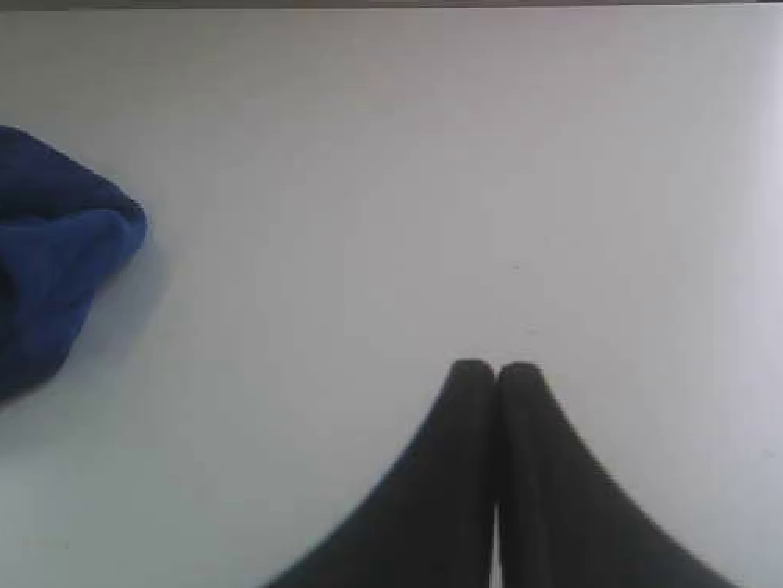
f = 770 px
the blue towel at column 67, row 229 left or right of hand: Left.
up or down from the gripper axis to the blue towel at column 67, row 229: Down.
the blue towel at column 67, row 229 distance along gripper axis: 8.6 in.
